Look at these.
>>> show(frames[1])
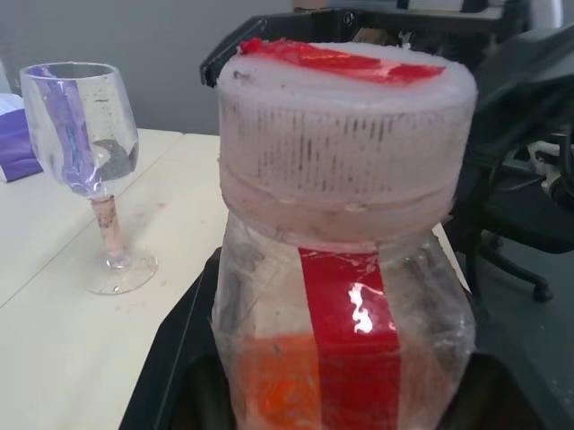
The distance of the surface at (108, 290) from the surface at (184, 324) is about twenty-eight centimetres.
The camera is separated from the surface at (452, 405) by six centimetres.
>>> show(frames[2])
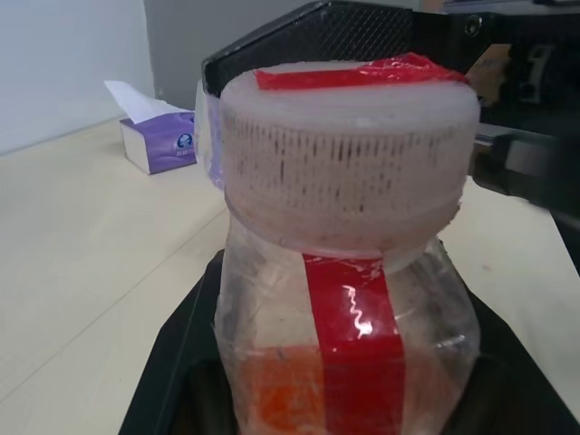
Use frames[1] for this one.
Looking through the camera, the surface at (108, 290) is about thirty-one centimetres away.
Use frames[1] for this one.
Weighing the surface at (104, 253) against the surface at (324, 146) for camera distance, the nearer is the surface at (324, 146).
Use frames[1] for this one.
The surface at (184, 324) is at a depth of seven centimetres.
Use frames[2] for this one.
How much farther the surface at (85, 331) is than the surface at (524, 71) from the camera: eighteen centimetres.
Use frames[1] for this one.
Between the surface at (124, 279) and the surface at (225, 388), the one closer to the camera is the surface at (225, 388).
